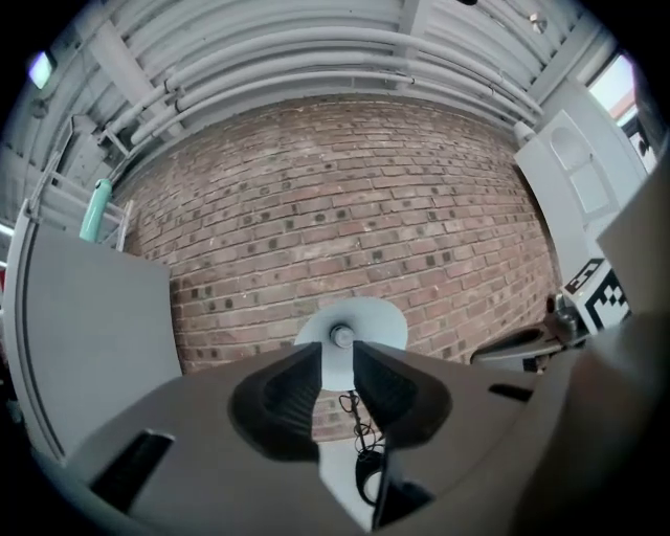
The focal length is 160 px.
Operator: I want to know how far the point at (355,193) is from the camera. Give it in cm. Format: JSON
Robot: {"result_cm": 57.2}
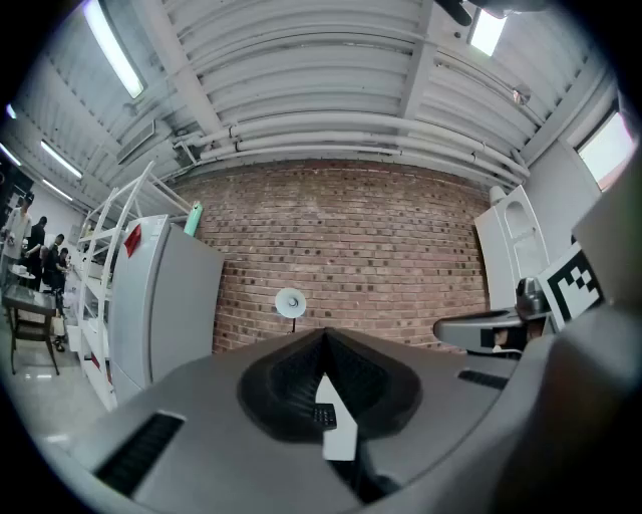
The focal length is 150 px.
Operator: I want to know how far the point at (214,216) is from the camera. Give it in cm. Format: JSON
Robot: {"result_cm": 118.2}
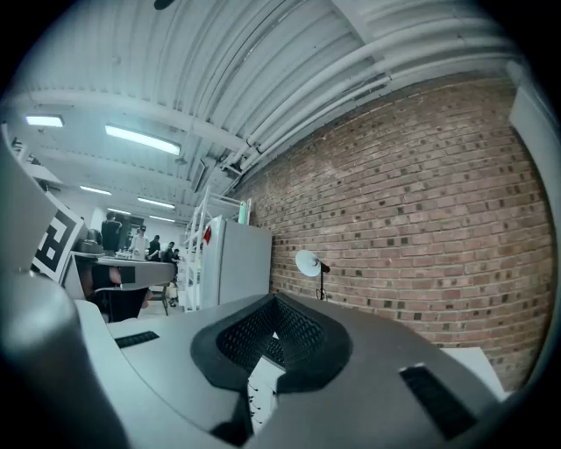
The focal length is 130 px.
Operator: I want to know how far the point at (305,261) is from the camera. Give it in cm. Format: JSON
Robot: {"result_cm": 67.9}
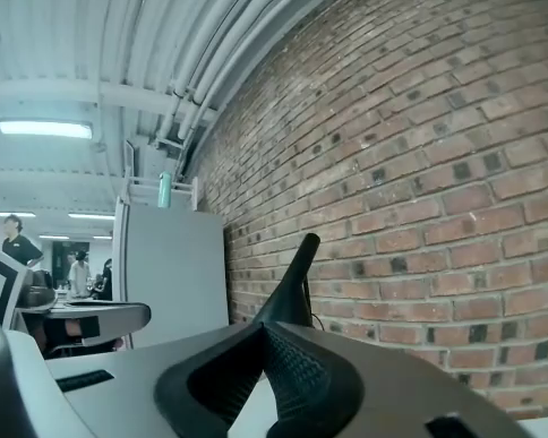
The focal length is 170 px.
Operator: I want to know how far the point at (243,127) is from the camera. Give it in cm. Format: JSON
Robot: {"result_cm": 100.9}
